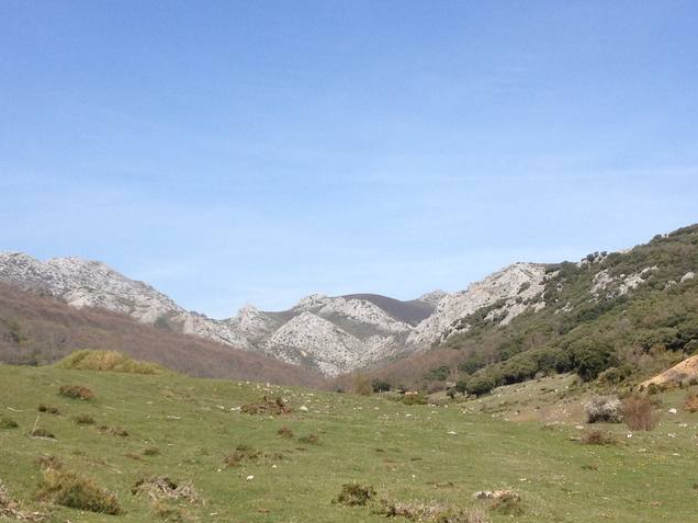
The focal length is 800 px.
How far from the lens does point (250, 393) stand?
39.3 m

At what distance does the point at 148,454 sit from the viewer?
22.4m

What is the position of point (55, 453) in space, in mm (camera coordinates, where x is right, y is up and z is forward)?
(-7088, -4667, 19182)

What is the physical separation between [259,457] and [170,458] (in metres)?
2.66

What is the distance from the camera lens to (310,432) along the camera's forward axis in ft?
94.5

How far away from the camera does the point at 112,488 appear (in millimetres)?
16841

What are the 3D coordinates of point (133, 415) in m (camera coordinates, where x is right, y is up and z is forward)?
(-7.77, -5.58, 28.64)

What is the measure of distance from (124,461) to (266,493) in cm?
456

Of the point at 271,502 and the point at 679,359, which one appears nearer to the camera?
the point at 271,502

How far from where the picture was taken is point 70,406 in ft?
92.1

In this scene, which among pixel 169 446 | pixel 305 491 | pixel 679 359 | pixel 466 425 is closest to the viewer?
pixel 305 491

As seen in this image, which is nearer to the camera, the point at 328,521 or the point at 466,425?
the point at 328,521

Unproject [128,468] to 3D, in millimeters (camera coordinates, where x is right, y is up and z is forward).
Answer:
(-5445, -5163, 19617)

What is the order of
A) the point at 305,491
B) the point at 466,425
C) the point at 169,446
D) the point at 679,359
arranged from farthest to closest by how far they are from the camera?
the point at 679,359 → the point at 466,425 → the point at 169,446 → the point at 305,491

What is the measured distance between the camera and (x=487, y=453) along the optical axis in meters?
27.4

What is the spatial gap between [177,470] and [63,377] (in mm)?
14087

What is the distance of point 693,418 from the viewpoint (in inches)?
1905

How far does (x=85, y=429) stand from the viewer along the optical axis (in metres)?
24.4

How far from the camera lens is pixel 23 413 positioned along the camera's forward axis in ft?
81.6

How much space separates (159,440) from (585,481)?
1318cm

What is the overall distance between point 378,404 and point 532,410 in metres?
31.3

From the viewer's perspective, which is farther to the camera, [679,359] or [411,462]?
[679,359]

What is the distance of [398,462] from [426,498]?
5.77 m
